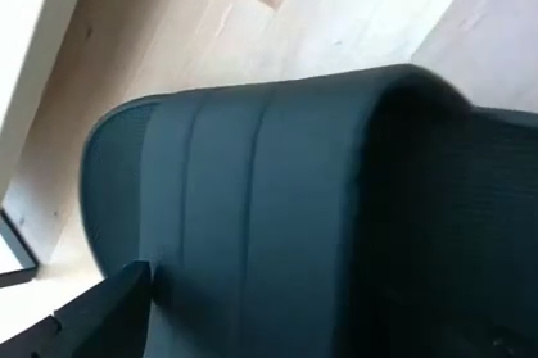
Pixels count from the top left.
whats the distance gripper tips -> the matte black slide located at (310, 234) Close to 37 millimetres.
